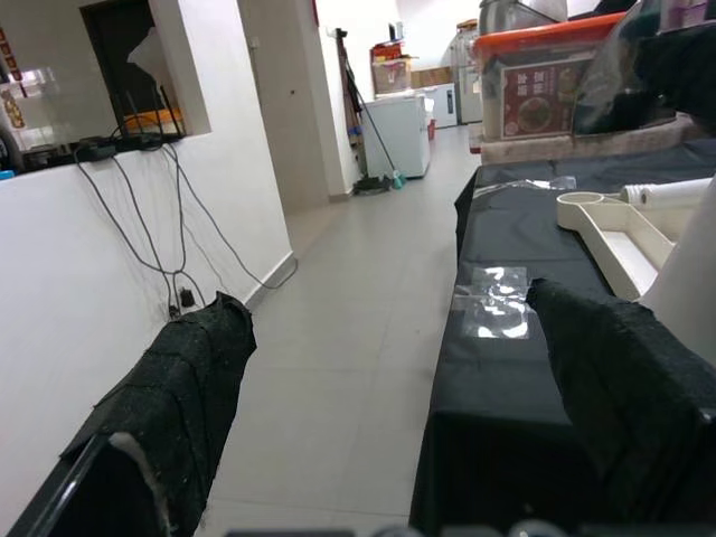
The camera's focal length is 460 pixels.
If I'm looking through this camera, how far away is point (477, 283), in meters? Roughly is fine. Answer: 0.47 m.
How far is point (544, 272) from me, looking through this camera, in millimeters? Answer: 473 mm.
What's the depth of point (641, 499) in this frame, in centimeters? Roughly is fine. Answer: 7 cm.
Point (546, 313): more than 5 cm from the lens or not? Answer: Yes.
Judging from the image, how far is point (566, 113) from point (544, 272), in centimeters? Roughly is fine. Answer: 94 cm.
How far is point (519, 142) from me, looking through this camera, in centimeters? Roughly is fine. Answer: 126 cm.
